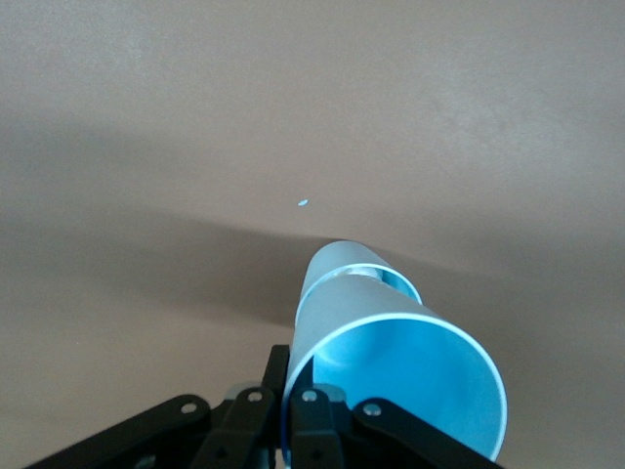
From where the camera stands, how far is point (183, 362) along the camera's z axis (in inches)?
12.27

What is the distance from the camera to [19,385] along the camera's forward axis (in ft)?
1.016

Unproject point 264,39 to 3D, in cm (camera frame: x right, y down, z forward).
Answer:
(-3.4, -13.2, 24.9)

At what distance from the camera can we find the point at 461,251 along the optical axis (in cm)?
29.7

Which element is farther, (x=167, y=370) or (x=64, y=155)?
(x=167, y=370)

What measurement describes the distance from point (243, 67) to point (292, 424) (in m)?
0.228

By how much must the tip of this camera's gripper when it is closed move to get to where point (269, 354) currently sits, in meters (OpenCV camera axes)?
(-0.028, 0.033, 0.149)

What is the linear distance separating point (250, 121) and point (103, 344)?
213 mm

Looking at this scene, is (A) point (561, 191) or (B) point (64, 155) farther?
(A) point (561, 191)

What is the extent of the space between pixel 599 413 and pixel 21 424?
512 millimetres

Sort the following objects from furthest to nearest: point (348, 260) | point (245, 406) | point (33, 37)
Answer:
point (33, 37) > point (348, 260) > point (245, 406)

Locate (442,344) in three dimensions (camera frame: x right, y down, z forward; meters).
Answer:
(0.054, 0.045, 0.161)

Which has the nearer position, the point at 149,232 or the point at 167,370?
the point at 149,232

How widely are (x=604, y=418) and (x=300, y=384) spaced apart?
1.209 ft

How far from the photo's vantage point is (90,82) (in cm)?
25.1

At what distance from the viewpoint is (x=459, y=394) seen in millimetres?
146

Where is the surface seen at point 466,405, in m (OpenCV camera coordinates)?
(0.056, 0.063, 0.141)

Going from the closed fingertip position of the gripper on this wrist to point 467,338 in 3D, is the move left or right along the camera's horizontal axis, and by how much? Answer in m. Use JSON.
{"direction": "right", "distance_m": 0.058}

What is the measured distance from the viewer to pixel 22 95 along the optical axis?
251 millimetres

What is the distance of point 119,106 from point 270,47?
0.111 metres

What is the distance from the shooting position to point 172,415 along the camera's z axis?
4.18 inches

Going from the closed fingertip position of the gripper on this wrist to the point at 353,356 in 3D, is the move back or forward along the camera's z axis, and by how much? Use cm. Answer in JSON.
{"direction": "forward", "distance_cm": 4.2}

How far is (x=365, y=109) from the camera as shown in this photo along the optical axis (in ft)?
0.867

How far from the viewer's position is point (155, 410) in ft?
0.358

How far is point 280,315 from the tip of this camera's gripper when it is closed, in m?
0.141

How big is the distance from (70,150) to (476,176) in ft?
0.956

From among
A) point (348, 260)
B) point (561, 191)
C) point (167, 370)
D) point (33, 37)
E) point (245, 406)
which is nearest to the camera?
point (245, 406)
